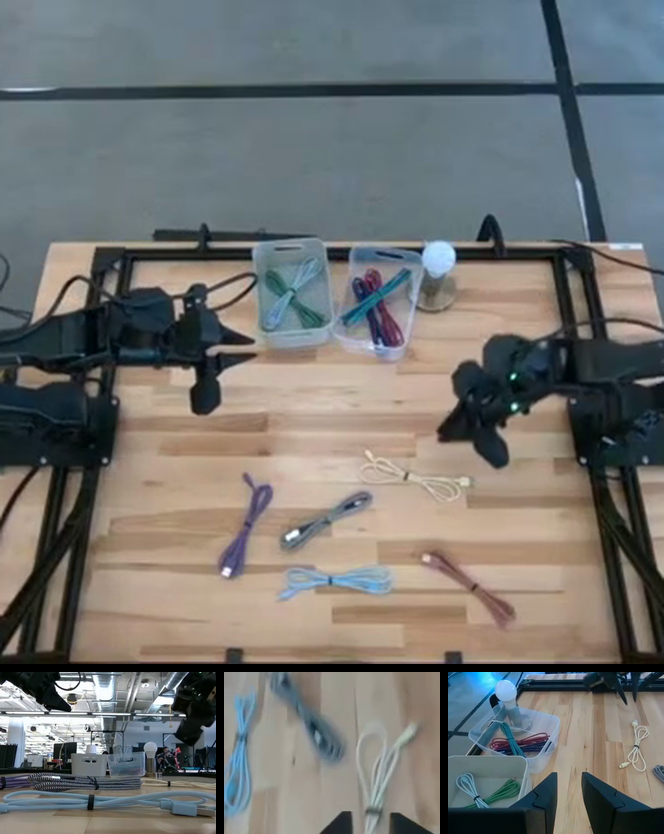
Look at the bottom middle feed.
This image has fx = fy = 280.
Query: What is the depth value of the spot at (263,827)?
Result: around 282 mm
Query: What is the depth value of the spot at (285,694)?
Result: around 338 mm
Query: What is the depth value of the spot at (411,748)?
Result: around 237 mm
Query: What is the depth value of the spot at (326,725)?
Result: around 290 mm
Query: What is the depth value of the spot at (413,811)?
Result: around 210 mm
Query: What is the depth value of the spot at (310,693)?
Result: around 340 mm
